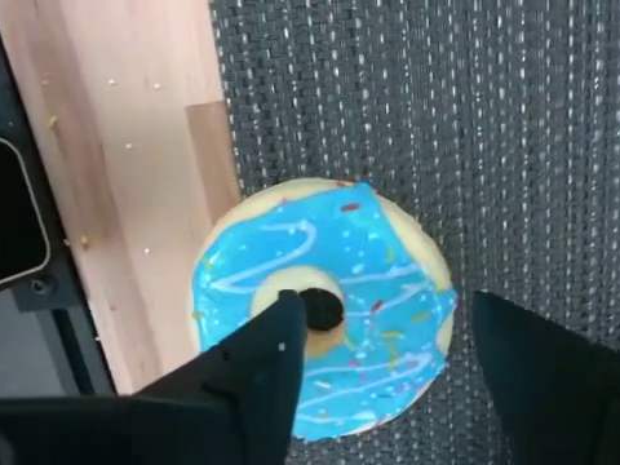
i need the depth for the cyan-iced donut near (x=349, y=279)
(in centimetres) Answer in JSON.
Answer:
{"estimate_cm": 10.4}
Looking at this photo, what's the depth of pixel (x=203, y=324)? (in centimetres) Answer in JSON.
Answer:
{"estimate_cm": 11.3}
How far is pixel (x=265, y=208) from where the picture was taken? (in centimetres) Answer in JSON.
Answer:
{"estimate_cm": 10.5}
